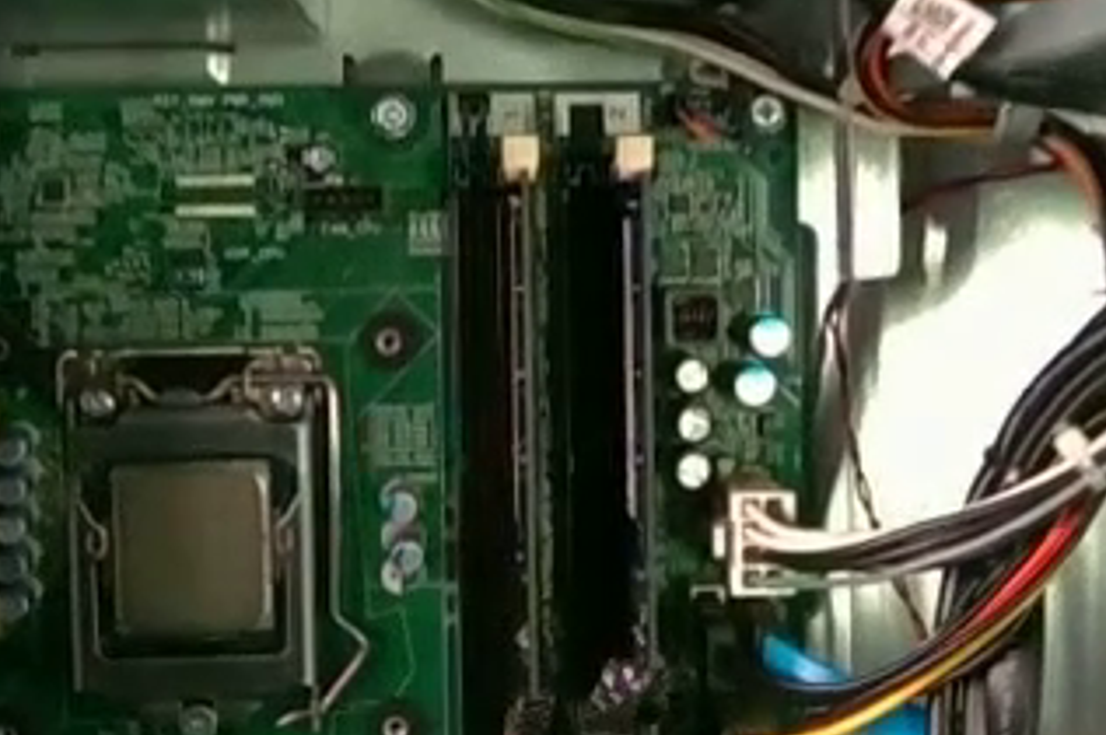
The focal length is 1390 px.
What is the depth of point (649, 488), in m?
0.246
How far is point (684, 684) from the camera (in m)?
0.264
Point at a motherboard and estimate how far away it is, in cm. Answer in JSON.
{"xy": [82, 498], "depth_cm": 26.1}
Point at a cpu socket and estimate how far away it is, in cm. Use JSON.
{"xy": [204, 453], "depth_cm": 26.2}
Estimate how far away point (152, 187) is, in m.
0.267
